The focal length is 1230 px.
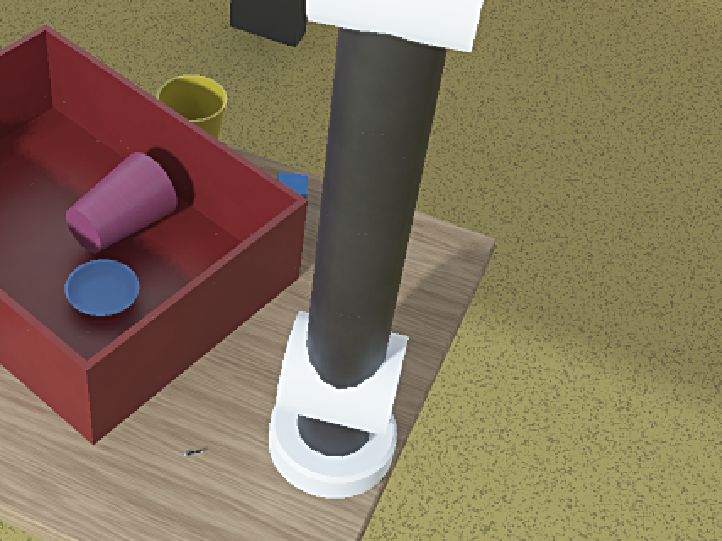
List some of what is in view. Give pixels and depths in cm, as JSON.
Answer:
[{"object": "bowl", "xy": [102, 288], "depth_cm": 128.6}, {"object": "cup", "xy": [122, 203], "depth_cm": 128.6}]

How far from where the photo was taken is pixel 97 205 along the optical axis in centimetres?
127.6

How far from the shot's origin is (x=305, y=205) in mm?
1247

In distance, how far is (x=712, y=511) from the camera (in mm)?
2166

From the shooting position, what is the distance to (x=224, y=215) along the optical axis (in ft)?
4.429

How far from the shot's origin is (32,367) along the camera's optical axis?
3.806ft

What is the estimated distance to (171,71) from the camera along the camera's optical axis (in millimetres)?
2774

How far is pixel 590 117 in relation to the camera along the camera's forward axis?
9.236ft

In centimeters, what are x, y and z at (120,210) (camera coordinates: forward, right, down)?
(128.4, -25.3, -6.3)

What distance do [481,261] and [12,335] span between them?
522 mm

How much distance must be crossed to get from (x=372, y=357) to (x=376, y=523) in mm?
1091

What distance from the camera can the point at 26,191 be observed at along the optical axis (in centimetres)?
137.1

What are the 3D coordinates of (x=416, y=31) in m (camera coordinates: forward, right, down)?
(0.723, 0.032, -0.139)
